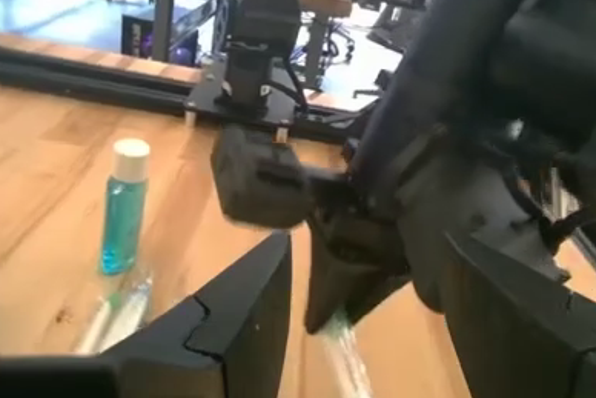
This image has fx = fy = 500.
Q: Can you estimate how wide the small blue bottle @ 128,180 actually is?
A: ~0.022 m
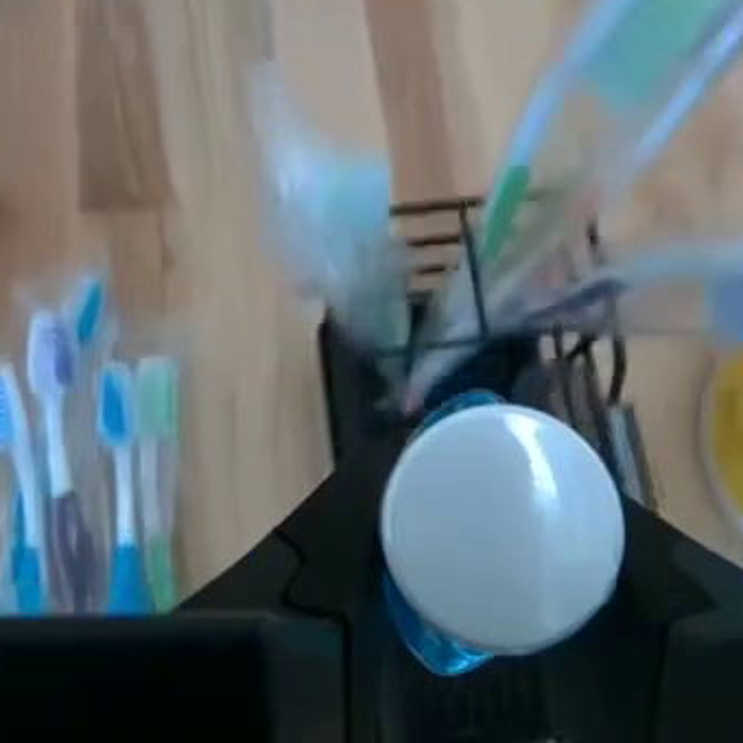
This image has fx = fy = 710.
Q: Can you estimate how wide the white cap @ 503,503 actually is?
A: ~0.023 m
